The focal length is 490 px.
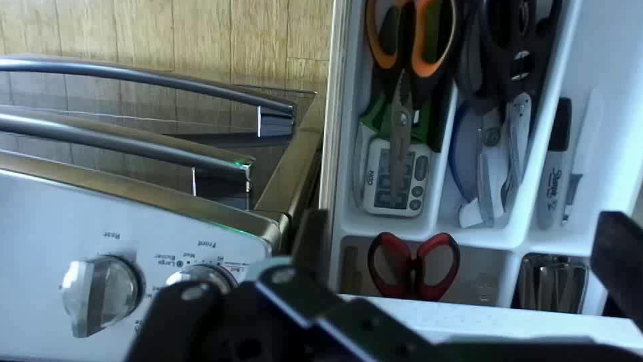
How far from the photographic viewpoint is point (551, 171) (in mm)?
476

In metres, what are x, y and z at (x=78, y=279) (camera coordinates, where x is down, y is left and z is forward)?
(0.069, 0.170, 0.366)

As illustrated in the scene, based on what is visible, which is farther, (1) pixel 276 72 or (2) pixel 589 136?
(1) pixel 276 72

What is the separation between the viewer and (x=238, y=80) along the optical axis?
1.232m

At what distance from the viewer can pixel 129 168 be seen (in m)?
0.512

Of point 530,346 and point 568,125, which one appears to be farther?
point 568,125

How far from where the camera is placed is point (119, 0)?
1194mm

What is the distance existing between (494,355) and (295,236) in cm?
41.7

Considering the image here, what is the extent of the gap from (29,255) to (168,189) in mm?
109

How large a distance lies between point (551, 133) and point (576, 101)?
0.040 meters

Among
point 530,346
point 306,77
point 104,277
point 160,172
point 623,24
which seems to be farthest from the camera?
point 306,77

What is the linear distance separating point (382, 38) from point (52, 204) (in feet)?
0.984

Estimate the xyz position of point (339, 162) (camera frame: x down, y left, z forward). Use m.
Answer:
(-0.017, -0.017, 0.451)

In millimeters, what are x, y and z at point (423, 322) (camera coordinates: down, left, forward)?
(116, -83, 397)

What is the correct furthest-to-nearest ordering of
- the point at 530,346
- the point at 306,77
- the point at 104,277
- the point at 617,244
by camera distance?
the point at 306,77, the point at 104,277, the point at 617,244, the point at 530,346

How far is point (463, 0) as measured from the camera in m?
0.392

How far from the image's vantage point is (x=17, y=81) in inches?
49.03

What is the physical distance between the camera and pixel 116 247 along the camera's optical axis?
1.265ft

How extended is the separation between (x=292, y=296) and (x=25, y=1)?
4.511 feet

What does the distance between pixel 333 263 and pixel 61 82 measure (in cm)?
102.7

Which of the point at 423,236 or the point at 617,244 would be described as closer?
the point at 617,244

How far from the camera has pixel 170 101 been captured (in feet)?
3.787

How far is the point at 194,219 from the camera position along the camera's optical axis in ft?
1.250
